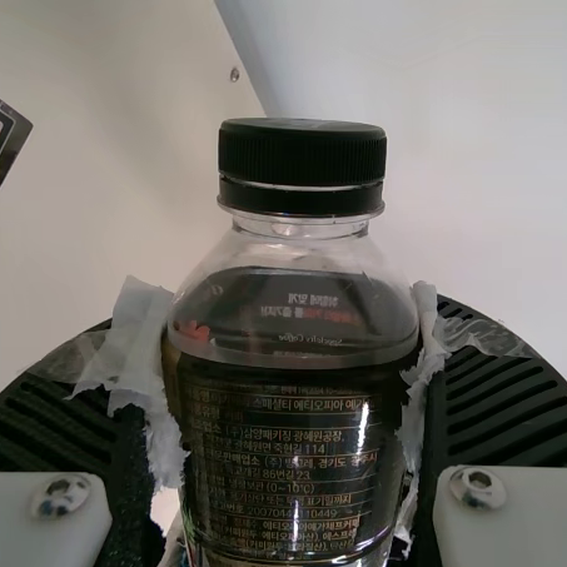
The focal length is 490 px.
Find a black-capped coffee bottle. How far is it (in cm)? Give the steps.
Position in the image: (298, 413)
Endpoints: (162, 359), (419, 359)
Size in pixels = 419 - 162 = 257 px
Physical size ≈ 5.3 cm
Depth = focal length × physical size / size in pixels = 490 × 5.3 / 257 = 10.1 cm
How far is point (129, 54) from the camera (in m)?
0.373
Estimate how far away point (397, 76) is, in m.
0.534
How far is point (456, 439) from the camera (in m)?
0.080
